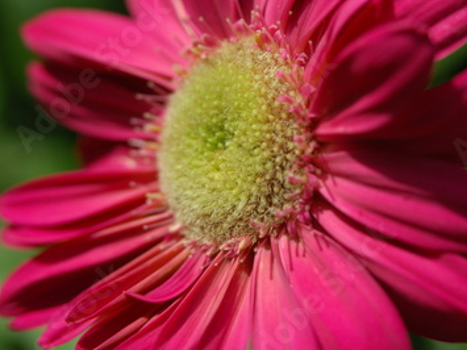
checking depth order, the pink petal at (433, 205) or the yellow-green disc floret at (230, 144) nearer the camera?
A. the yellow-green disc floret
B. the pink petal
B
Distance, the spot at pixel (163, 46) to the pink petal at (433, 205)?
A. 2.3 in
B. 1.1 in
A
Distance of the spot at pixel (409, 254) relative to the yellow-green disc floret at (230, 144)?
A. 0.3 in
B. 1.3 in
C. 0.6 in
B
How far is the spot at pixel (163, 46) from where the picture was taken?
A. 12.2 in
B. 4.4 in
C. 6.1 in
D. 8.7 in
C
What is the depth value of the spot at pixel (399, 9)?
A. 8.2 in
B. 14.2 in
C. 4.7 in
C
